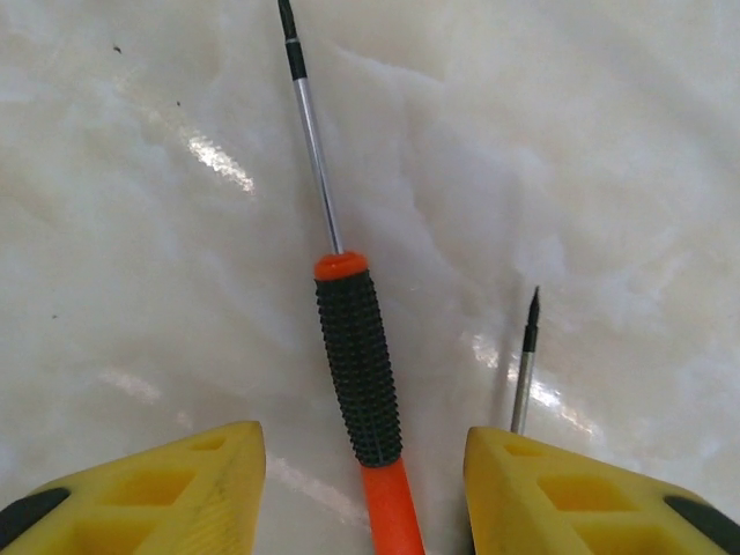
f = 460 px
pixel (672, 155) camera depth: 105 millimeters
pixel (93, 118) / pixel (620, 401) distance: 139 millimeters
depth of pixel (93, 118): 93 millimeters
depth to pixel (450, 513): 116 millimeters
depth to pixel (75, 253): 97 millimeters
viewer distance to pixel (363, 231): 102 millimeters
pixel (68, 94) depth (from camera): 91 millimeters
